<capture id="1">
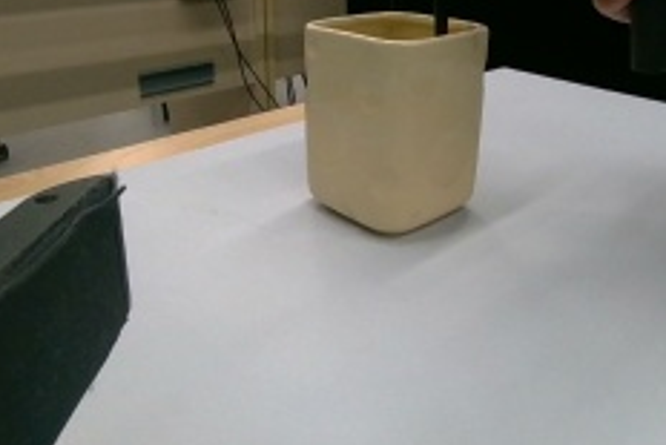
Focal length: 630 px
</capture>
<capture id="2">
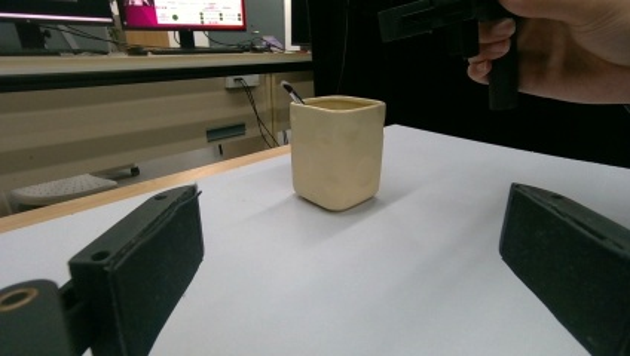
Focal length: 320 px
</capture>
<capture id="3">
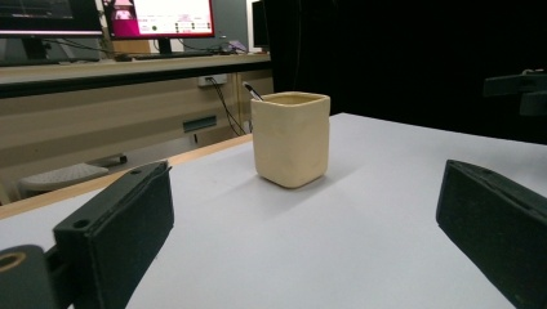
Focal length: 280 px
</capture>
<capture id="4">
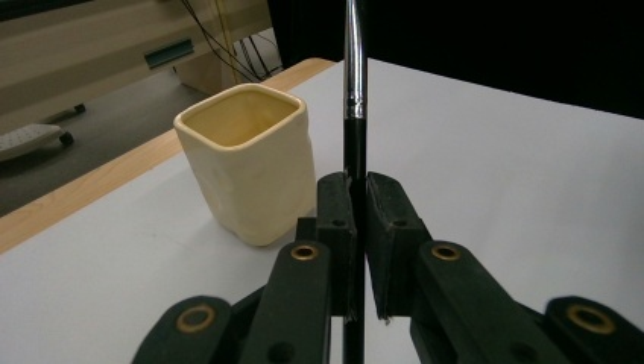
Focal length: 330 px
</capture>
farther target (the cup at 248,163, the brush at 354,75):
cup
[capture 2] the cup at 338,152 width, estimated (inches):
4
